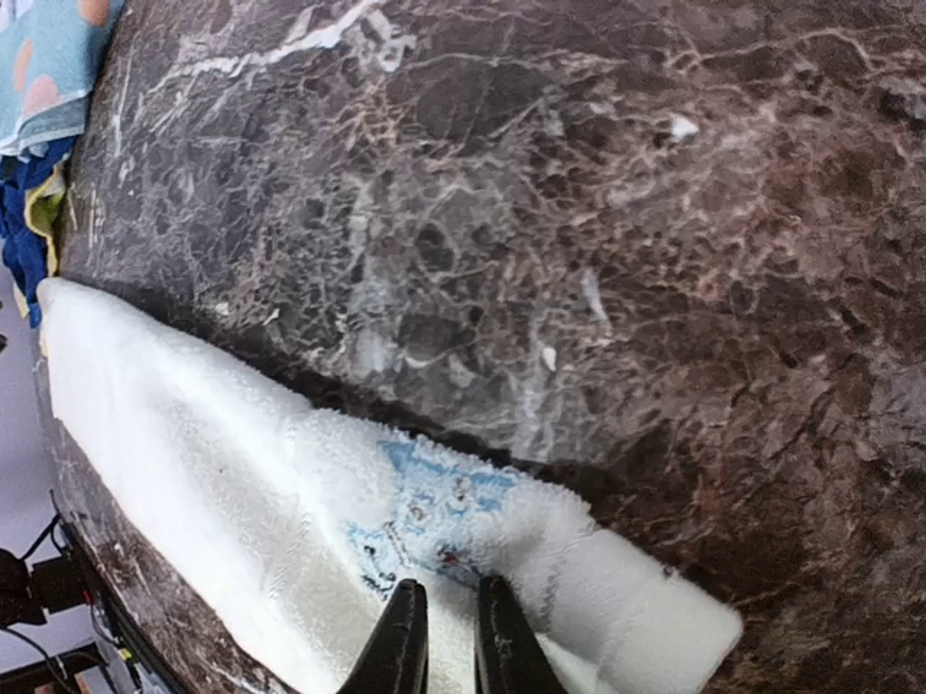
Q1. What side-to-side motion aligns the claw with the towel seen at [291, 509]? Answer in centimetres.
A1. 4.3 cm left

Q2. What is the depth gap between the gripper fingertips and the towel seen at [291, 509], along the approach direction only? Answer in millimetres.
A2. 31 mm

